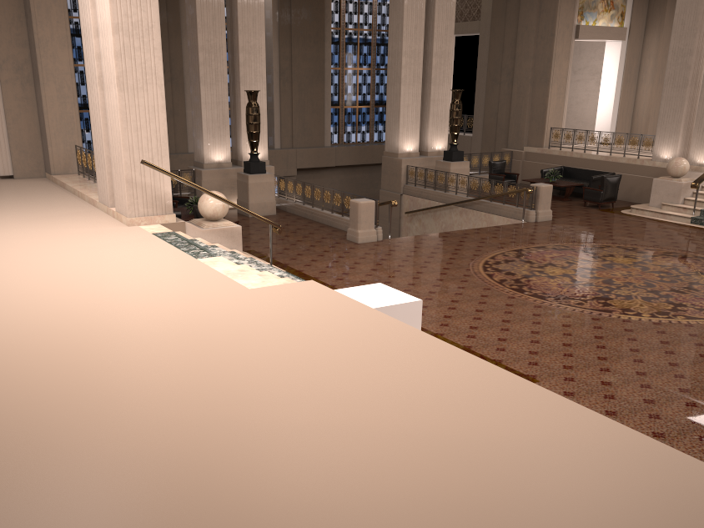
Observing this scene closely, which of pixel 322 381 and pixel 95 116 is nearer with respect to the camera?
pixel 322 381

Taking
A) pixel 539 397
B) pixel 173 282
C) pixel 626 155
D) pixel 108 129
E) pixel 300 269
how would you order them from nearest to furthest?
pixel 539 397, pixel 173 282, pixel 108 129, pixel 300 269, pixel 626 155

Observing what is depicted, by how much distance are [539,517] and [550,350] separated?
17.8ft

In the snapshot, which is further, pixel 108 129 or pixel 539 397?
pixel 108 129

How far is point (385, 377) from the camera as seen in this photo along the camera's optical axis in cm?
546

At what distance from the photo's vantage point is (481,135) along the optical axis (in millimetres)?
25520

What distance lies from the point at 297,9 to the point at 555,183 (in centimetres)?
1128

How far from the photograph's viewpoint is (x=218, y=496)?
3795 mm

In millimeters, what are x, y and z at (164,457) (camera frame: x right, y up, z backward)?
(-1103, -1135, -4200)

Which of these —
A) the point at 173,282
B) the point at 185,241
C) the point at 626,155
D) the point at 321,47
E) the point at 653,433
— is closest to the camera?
the point at 653,433

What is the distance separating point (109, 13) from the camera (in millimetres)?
10384

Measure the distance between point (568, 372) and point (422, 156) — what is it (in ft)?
46.6

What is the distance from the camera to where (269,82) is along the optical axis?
2635cm

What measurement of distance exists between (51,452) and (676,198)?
16.9m

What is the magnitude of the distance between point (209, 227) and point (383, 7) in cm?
1917

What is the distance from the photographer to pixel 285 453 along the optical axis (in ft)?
14.0

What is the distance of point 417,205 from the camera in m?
20.7

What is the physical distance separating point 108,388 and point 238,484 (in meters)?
1.72

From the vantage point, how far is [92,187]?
46.3 feet

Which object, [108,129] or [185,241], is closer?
[185,241]

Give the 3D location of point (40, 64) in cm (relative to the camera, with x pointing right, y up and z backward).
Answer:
(-630, 400, -1527)

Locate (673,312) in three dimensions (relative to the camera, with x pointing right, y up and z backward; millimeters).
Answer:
(4545, -695, -10524)

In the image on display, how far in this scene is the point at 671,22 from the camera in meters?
25.0
